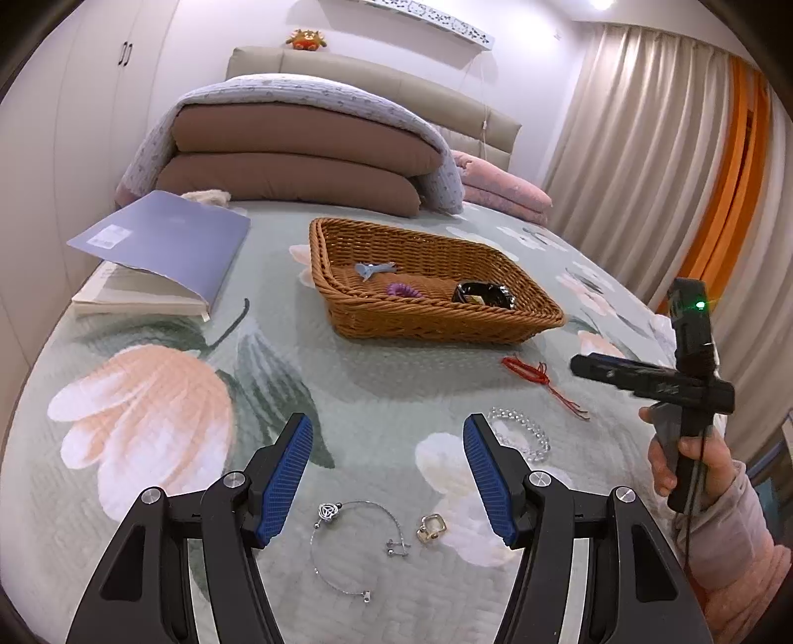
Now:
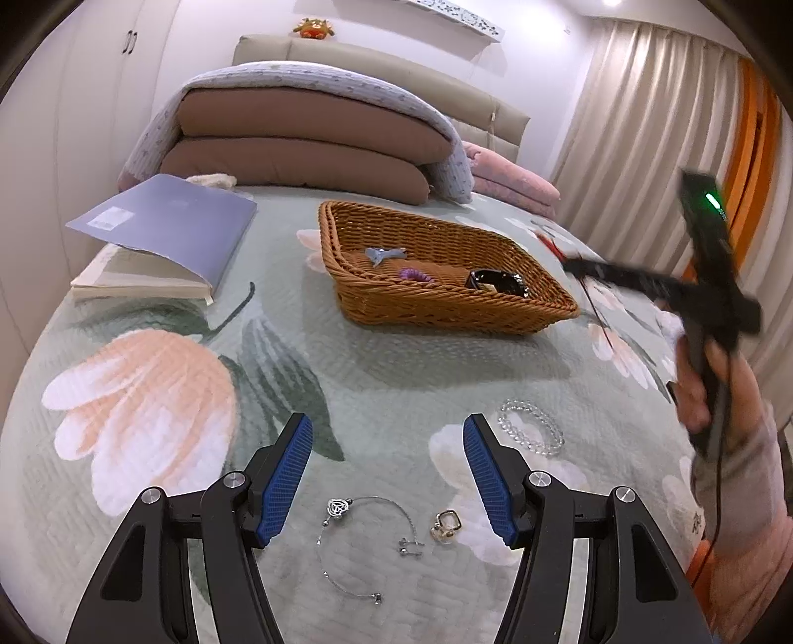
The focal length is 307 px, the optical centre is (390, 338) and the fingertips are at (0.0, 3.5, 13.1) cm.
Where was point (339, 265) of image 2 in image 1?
[327, 283]
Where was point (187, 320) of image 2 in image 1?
[185, 336]
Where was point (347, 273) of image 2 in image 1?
[335, 291]
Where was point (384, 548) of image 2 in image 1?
[374, 550]
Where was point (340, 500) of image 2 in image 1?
[330, 504]
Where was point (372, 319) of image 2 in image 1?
[362, 333]
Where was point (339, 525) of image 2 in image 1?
[330, 527]
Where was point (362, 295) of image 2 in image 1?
[350, 312]
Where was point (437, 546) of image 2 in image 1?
[424, 547]
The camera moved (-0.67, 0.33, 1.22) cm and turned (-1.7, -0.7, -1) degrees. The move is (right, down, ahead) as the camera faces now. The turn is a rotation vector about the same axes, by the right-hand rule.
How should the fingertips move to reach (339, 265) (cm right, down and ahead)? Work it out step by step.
In image 1: (327, 283)
Lens distortion: small
Corrected for the turn = (327, 283) rotated by (1.7, 0.7, 1) degrees = (332, 273)
Parallax in y = 273 − 265 = 8 px, too small to triangulate
Depth ≈ 22.5 cm
Right of the camera ≈ -3.9 cm
Down from the camera ≈ -5.5 cm
Offset = (right, down, depth) − fingertips = (-3.9, -5.5, 22.5) − (0.0, 3.5, 13.1) = (-3.9, -9.0, 9.4) cm
Would the fingertips close on that exact spot? no
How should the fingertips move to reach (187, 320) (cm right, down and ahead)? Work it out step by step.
In image 1: (185, 336)
Lens distortion: too large to triangulate
Depth ≈ 22.2 cm
Right of the camera ≈ -17.5 cm
Down from the camera ≈ -1.6 cm
Offset = (right, down, depth) − fingertips = (-17.5, -1.6, 22.2) − (0.0, 3.5, 13.1) = (-17.5, -5.1, 9.1) cm
Would the fingertips close on that exact spot? no
